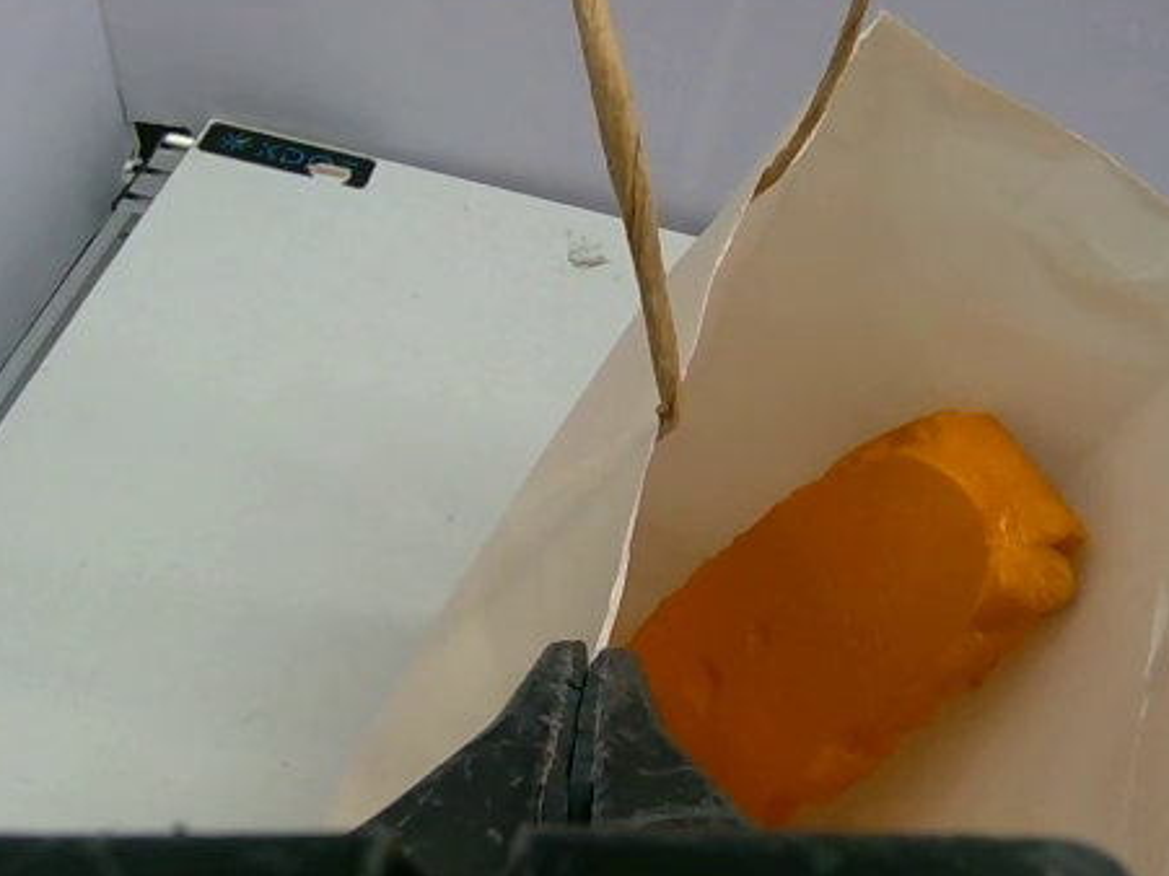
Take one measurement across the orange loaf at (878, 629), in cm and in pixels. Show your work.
Physical size ~ 7.8 cm
Opposite edges: (779, 506), (939, 706)
Size in the image = sqrt((939 - 779)**2 + (706 - 506)**2) = 256 px
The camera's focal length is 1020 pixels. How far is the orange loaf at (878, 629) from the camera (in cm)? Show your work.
Depth = focal length * physical size / size in the image = 1020 * 7.8 / 256 = 31.1 cm
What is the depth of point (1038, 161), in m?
0.256
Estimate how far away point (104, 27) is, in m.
0.628
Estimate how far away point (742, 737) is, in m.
0.331
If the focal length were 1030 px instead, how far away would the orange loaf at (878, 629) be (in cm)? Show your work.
Depth = focal length * physical size / size in the image = 1030 * 7.8 / 256 = 31.4 cm
